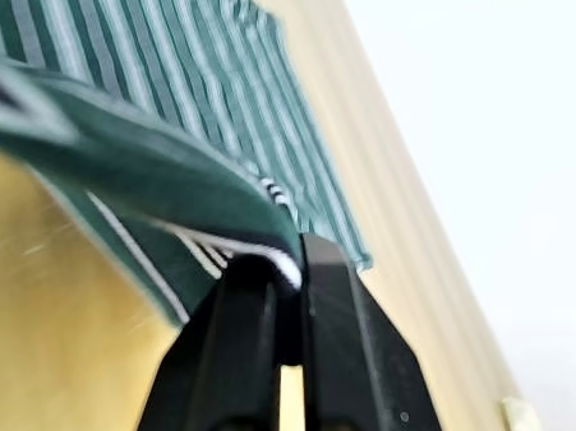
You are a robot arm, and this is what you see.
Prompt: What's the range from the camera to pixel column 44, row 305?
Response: 145 mm.

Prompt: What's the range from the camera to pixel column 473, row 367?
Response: 585 mm.

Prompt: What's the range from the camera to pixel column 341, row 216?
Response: 395 mm.

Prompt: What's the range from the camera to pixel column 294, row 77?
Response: 413 mm.

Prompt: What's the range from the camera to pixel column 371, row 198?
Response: 488 mm.

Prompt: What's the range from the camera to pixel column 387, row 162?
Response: 605 mm.

